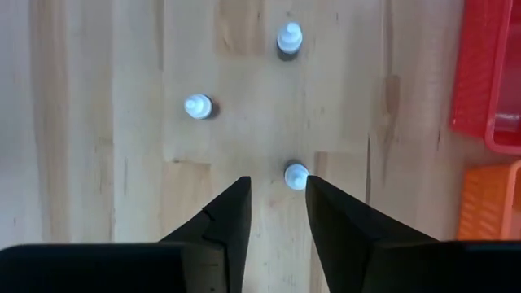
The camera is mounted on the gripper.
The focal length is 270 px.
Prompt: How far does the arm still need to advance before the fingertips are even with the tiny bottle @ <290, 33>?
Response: About 0.096 m, forward only.

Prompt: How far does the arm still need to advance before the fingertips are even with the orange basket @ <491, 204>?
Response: About 0.053 m, forward only.

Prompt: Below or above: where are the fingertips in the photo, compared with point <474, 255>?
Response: In the photo, the fingertips are above point <474, 255>.

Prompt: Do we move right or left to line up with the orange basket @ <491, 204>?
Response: Right, judging by the image.

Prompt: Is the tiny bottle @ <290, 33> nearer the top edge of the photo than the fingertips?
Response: Yes.

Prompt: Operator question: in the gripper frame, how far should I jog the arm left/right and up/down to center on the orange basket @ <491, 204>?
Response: You'd move 0.142 m right and 0.041 m down.

